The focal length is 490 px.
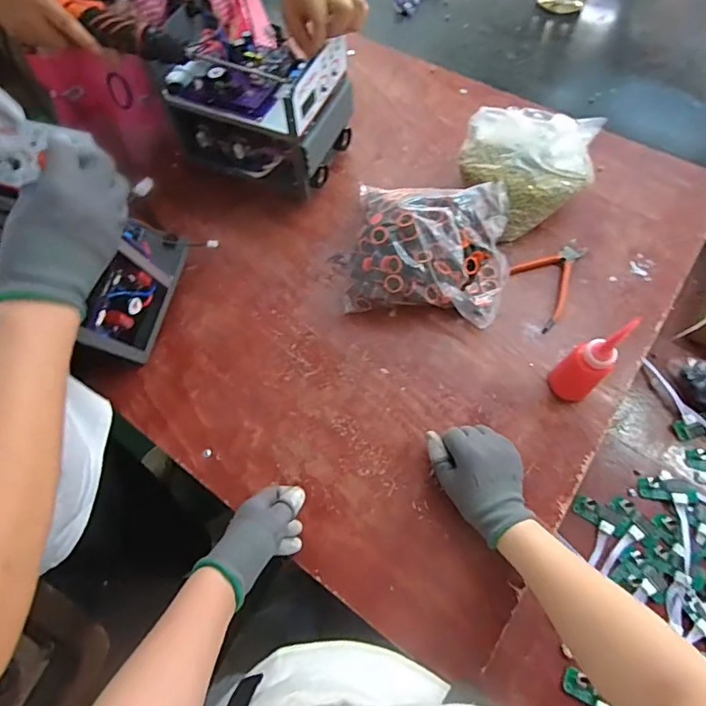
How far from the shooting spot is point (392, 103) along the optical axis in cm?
82.8

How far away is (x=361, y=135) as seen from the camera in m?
0.794

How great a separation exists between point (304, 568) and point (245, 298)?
13.79 inches

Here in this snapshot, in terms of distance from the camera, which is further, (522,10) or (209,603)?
(522,10)

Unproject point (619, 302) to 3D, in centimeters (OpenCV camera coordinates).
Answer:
(35.3, -6.9, 66.6)

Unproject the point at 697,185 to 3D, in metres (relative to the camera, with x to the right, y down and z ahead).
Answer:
(0.497, -0.244, 0.724)

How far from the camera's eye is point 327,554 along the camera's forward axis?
548 mm

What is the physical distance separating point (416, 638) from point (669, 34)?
128.6cm

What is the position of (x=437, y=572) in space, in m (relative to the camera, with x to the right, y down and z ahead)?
(0.088, 0.231, 0.532)

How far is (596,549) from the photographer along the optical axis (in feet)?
2.045

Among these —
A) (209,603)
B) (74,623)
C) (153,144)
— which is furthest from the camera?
(74,623)

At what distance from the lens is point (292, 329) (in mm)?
651

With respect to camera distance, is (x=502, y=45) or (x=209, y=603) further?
(x=502, y=45)

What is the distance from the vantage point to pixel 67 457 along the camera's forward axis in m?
0.527

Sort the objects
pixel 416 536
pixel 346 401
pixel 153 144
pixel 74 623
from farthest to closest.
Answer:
pixel 74 623 → pixel 153 144 → pixel 346 401 → pixel 416 536

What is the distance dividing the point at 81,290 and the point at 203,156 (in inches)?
18.18

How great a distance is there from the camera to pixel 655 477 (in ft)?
2.141

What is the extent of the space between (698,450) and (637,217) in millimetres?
328

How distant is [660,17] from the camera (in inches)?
42.03

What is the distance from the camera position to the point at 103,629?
47.01 inches

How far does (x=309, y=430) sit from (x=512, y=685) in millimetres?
347

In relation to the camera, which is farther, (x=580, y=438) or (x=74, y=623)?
(x=74, y=623)

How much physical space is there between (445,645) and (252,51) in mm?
774
